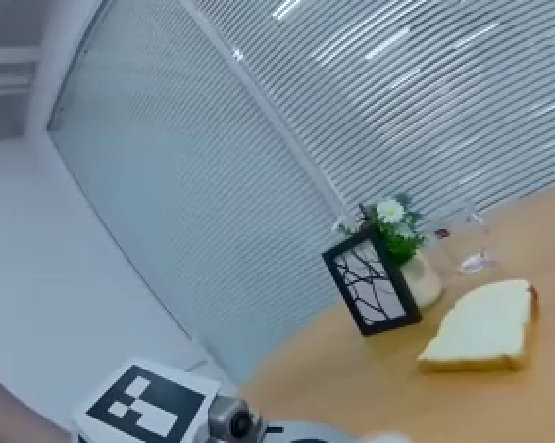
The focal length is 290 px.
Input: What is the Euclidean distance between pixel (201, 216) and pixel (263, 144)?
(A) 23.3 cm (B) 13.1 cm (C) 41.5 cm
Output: (C) 41.5 cm
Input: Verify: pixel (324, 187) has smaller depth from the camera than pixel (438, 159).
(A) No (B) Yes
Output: (A) No
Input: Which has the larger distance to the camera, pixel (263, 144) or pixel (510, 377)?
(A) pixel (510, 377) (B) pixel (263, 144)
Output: (B) pixel (263, 144)
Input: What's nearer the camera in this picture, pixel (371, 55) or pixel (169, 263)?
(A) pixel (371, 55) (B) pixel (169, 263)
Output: (A) pixel (371, 55)
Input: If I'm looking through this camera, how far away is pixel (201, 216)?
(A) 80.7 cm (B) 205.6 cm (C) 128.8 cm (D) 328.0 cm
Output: (C) 128.8 cm
